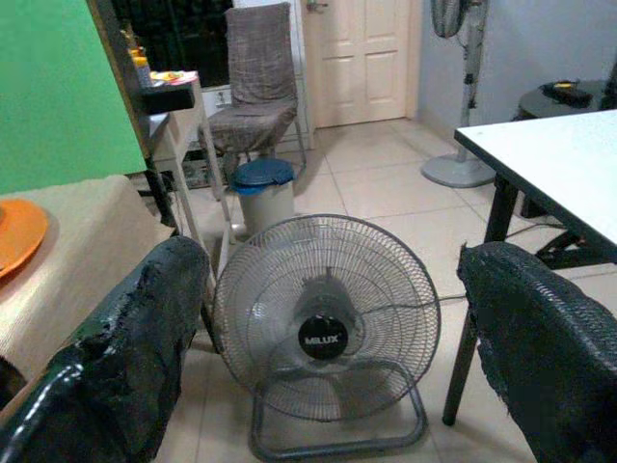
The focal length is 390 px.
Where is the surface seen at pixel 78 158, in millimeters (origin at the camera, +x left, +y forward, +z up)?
(313, 535, 96)

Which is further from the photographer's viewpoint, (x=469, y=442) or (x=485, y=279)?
(x=469, y=442)

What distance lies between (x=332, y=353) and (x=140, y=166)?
0.45 m

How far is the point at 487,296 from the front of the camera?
0.279 feet

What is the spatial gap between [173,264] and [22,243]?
42.3 cm

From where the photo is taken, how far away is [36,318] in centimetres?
36.0

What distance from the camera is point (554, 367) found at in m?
0.07

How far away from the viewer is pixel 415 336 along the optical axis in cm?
75.5

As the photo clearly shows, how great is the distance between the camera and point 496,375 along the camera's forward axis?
0.09 m

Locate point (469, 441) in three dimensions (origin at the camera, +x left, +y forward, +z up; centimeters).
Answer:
(-34.9, 84.7, -45.8)

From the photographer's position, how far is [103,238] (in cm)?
47.3

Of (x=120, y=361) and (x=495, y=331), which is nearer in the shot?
(x=120, y=361)

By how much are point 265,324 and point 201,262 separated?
0.71 metres

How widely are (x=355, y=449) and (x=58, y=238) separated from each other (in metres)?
0.72

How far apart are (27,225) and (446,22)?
63.94 inches

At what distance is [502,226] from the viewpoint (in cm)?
60.2

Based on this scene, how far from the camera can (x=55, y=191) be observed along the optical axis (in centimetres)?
53.4

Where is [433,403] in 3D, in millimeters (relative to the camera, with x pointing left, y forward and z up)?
(-295, 926, -412)

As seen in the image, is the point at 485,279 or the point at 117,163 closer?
the point at 485,279

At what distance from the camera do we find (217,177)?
4.744 ft

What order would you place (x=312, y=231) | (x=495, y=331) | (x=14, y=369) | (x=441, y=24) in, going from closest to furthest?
(x=495, y=331)
(x=14, y=369)
(x=312, y=231)
(x=441, y=24)

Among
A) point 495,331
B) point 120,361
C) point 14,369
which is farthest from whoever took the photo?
point 14,369

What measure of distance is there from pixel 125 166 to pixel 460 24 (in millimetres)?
1481
